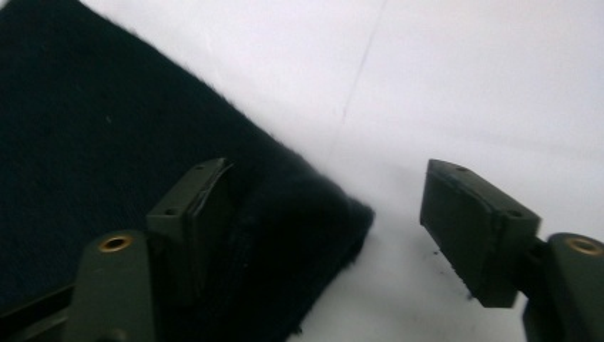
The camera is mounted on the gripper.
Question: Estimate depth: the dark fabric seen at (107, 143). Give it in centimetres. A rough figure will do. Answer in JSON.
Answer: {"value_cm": 13}

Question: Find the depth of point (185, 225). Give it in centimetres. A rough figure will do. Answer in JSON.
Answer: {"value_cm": 7}

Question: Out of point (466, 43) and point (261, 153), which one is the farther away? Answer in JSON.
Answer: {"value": "point (466, 43)"}

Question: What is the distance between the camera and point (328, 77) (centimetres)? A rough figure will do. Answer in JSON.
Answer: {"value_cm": 15}

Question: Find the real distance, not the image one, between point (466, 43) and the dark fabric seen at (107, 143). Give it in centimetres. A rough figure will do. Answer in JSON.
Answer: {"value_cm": 18}

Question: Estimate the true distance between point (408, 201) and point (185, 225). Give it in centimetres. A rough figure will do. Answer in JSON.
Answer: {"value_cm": 8}

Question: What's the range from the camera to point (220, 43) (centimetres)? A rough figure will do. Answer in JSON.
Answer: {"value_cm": 18}

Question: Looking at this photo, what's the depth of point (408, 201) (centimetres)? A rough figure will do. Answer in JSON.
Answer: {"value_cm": 12}

